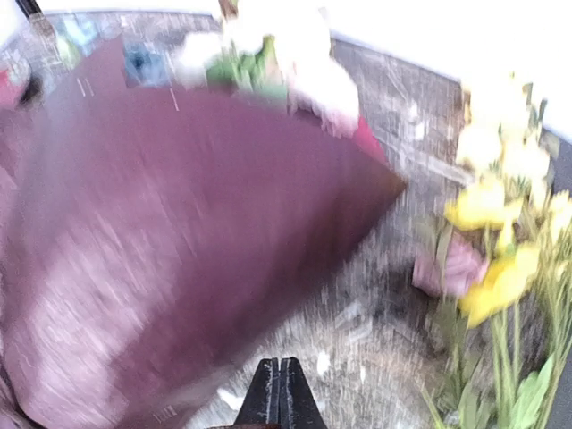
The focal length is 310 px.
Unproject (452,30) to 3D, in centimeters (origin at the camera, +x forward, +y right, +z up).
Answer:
(26.3, 19.7, 20.8)

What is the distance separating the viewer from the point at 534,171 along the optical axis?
20.0 cm

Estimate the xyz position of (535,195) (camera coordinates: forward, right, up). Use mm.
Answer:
(202, 226, 17)

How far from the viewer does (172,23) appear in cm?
34.2

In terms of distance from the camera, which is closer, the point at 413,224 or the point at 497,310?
the point at 497,310

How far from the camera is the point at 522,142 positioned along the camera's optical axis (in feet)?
0.690

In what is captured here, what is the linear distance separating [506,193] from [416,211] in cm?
8.4

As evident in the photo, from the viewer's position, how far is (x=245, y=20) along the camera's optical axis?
0.629 feet

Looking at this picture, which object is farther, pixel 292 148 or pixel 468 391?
pixel 468 391

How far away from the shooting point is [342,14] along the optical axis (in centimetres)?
30.5

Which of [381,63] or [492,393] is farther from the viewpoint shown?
[381,63]

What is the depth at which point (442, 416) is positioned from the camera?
0.179m

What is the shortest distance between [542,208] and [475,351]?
13.7 cm

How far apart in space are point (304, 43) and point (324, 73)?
3.0 centimetres

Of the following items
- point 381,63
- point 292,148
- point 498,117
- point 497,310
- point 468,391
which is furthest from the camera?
point 381,63

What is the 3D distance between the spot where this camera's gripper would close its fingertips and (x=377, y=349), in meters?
0.140

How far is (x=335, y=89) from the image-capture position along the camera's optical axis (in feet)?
0.717

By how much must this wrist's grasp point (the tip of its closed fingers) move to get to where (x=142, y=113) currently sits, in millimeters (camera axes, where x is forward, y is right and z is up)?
(31, -62, 98)

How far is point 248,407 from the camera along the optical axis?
65 mm

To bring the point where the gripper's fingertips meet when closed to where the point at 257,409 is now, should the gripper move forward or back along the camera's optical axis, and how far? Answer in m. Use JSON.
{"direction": "back", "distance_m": 0.030}

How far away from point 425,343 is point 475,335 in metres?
0.043

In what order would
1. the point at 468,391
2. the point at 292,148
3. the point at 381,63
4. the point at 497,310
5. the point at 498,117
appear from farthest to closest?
the point at 381,63 → the point at 498,117 → the point at 497,310 → the point at 468,391 → the point at 292,148

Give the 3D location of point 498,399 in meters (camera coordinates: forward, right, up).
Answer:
(0.160, 0.167, -0.140)

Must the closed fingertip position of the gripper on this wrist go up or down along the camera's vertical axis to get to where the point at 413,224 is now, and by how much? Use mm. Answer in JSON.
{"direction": "up", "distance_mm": 44}

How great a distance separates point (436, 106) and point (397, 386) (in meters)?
0.273

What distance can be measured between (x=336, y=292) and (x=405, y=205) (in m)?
0.095

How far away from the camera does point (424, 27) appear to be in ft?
0.908
